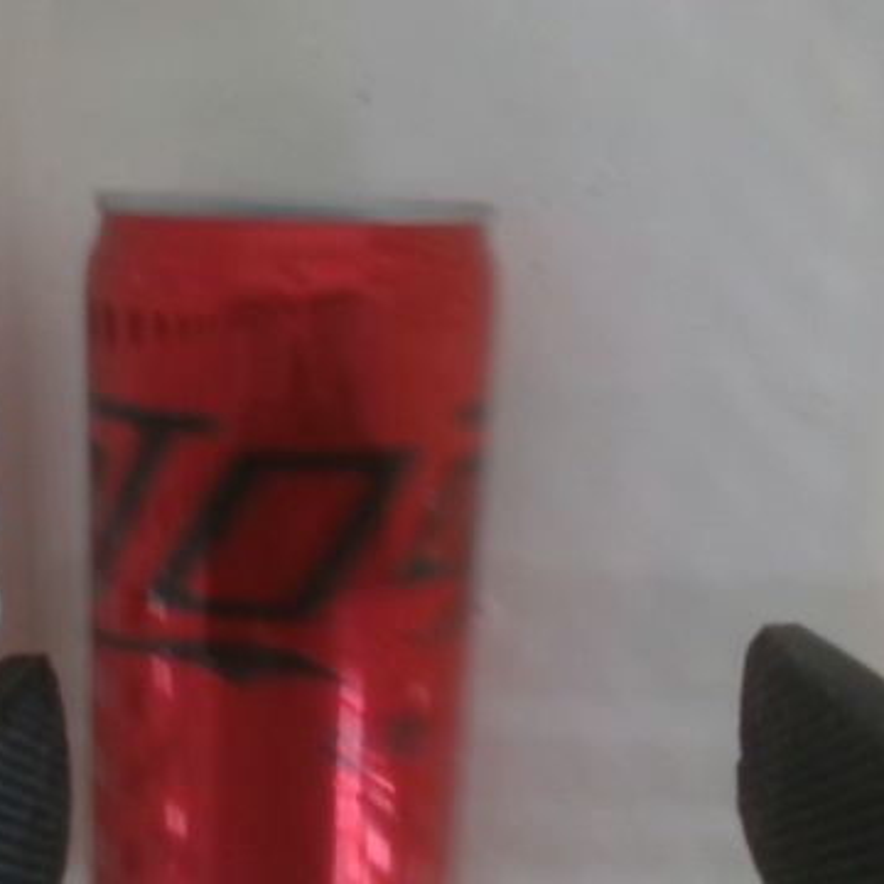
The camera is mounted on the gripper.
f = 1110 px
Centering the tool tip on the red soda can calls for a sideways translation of 15 millimeters left.
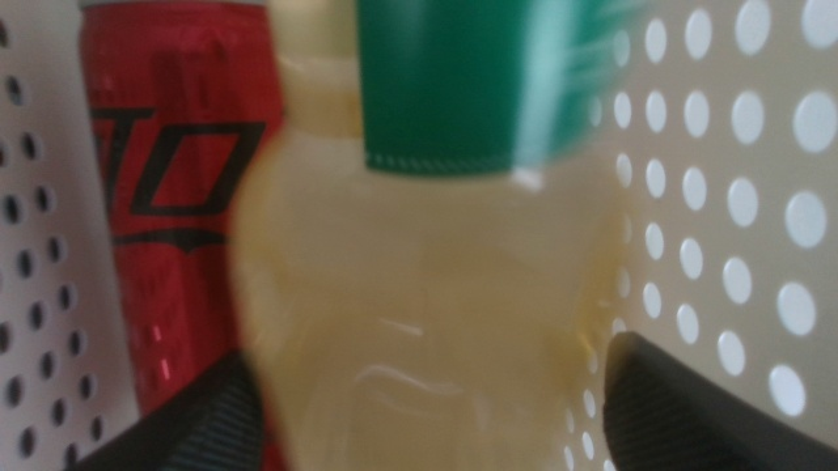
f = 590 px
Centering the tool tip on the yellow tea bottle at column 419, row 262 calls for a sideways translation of 4 millimeters left.
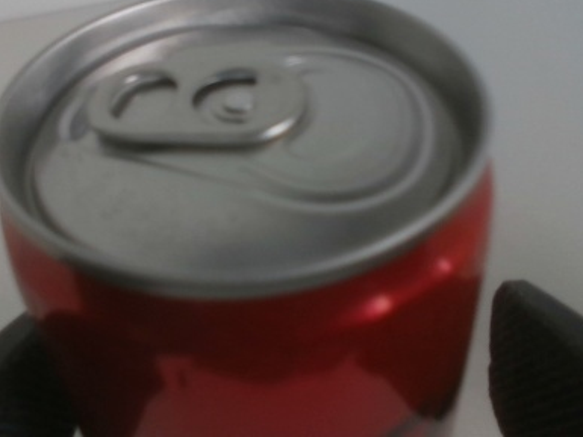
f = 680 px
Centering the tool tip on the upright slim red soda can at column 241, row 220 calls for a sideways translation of 11 millimeters left.
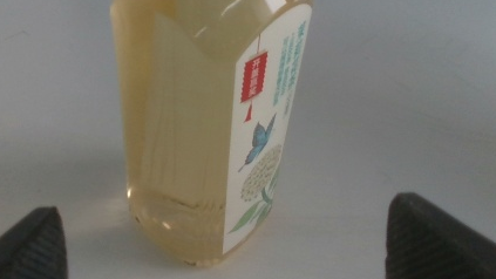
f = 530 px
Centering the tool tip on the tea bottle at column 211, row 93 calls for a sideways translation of 4 millimeters left.
